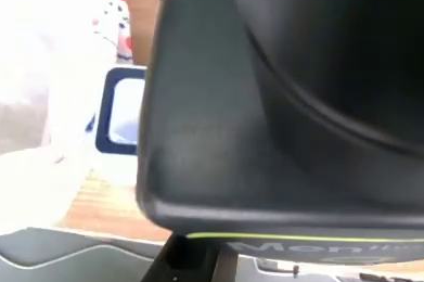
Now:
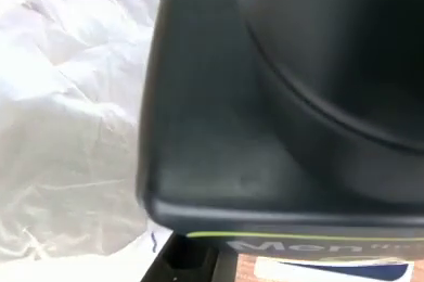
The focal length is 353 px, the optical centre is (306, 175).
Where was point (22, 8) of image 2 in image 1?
out of view
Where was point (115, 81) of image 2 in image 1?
[2, 71]
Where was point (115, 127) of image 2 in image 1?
[0, 97]
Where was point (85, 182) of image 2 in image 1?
out of view
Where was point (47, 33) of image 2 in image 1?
out of view
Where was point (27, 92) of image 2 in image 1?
out of view
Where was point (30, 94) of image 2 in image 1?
out of view
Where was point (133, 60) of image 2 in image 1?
[15, 59]
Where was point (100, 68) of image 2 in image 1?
out of view
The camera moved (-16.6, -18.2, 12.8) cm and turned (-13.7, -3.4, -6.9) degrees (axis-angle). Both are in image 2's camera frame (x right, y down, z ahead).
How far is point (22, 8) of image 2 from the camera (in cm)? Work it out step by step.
Same point in image 1: out of view, so can't triangulate
Depth by eye: about 22.8 cm
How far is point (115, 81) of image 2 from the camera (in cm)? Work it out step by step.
Same point in image 1: (2, 71)
Lens distortion: small
Corrected for the turn = (2, 71) rotated by (13.7, 3.4, 6.9) degrees = (24, -60)
Parallax in y = -60 - 81 = -141 px
Pixels from centre = -60 - 175 = -235 px
Depth = (focal length * move down - pixels from centre * move ahead) / parallax = (353 * (-18.2) - (-235) * 12.8) / (-141) = (-6424.6 - (-3008)) / (-141) = -3416.6 / (-141) = 24.2 cm
